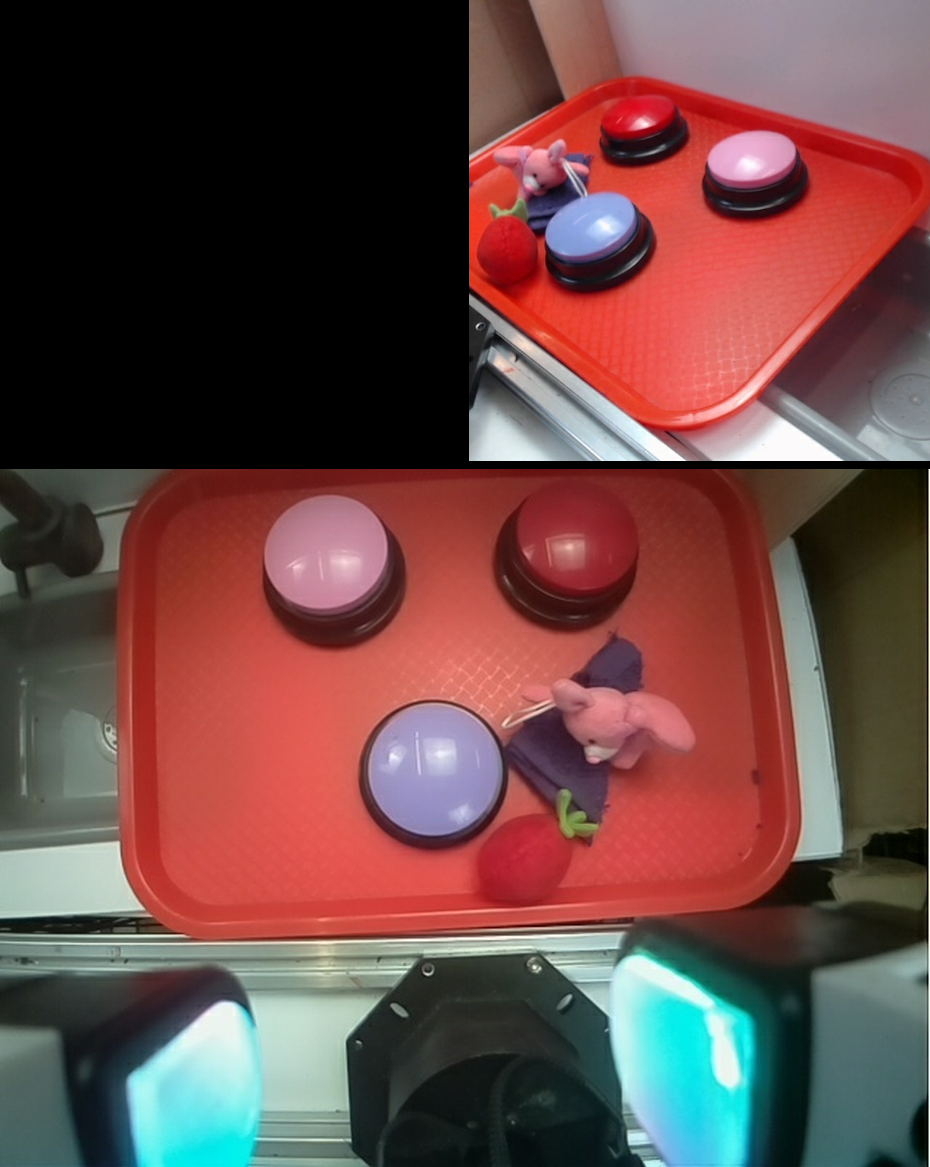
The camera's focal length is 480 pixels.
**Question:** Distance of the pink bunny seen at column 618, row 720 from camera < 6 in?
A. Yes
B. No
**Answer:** B

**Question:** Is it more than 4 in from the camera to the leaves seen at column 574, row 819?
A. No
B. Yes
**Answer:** B

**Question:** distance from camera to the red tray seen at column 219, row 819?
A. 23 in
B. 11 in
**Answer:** B

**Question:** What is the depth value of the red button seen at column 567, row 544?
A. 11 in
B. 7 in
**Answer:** A

